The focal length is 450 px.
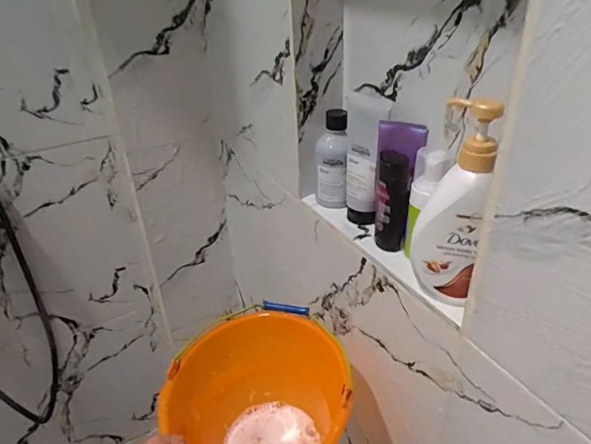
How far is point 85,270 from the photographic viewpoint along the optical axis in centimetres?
114.1

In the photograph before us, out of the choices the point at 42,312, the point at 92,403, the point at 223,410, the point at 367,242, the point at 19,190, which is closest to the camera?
the point at 367,242

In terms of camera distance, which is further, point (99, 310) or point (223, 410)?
point (99, 310)

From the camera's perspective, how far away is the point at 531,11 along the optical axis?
314mm

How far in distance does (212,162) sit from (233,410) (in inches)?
21.43

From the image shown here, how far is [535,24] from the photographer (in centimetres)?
31.3

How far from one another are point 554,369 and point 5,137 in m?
1.024

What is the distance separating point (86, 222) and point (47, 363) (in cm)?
42.7

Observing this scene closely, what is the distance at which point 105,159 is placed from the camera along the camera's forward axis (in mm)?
1041

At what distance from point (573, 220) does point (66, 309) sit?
3.854 ft

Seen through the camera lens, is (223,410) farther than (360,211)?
Yes

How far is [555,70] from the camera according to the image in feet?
1.018

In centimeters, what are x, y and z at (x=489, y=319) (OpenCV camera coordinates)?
(18.7, 9.4, 43.7)

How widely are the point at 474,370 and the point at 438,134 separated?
0.881 feet

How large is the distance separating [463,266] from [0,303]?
1.065 meters

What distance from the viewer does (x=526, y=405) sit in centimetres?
42.8

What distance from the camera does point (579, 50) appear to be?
29.4 centimetres

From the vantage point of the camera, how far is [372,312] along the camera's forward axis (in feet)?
2.073

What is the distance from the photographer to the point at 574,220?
33.0 centimetres

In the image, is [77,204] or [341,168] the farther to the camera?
[77,204]

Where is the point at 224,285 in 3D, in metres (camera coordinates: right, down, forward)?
(-0.199, 0.179, 1.267)

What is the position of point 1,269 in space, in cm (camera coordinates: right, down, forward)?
(-67.3, 11.0, 103.4)

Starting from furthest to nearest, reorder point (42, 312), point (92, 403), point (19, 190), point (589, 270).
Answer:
1. point (92, 403)
2. point (42, 312)
3. point (19, 190)
4. point (589, 270)
